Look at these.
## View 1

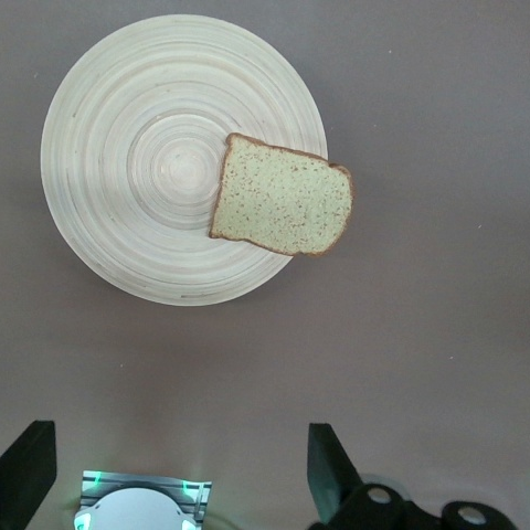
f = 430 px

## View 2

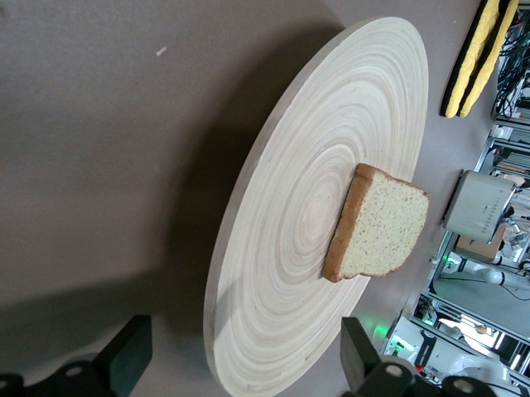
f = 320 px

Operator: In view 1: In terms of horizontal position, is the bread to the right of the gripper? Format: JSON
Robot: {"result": true}
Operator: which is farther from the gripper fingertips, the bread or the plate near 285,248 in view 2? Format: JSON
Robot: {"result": "bread"}
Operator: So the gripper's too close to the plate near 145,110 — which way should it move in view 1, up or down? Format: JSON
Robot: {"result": "down"}
